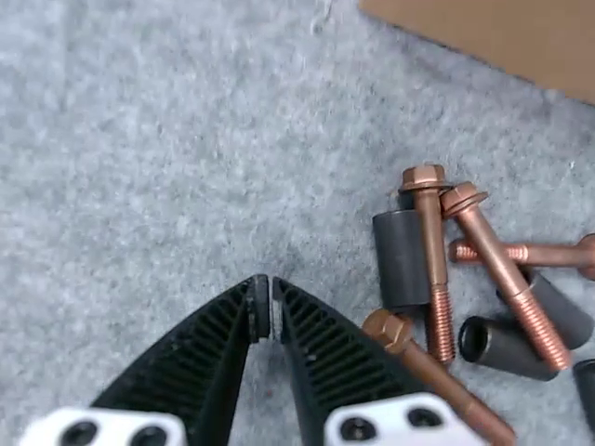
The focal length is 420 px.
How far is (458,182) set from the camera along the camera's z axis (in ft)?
0.544

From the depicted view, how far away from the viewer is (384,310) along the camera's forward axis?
0.145 m

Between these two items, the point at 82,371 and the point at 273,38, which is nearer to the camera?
the point at 82,371

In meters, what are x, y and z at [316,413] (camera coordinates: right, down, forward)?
(0.006, 0.037, 0.081)

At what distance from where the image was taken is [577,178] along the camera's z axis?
178mm

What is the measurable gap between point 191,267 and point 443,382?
0.308 ft

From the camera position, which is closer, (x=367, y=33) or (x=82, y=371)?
(x=82, y=371)

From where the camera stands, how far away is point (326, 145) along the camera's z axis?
0.512ft

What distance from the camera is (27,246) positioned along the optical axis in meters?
0.129

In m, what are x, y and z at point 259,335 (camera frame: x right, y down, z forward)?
(-0.007, 0.033, 0.118)

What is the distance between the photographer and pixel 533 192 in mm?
173

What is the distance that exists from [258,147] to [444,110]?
78 millimetres

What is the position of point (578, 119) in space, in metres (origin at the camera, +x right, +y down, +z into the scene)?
(0.126, -0.042, 0.182)

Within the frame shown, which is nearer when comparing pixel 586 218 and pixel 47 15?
pixel 47 15

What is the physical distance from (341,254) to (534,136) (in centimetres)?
9.9

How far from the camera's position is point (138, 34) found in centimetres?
14.7

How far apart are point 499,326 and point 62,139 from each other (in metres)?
0.158

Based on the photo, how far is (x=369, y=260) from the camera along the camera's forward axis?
15.3 centimetres

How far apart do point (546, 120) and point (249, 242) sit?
0.447ft

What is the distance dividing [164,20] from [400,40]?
9.1cm

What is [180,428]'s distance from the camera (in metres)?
0.074
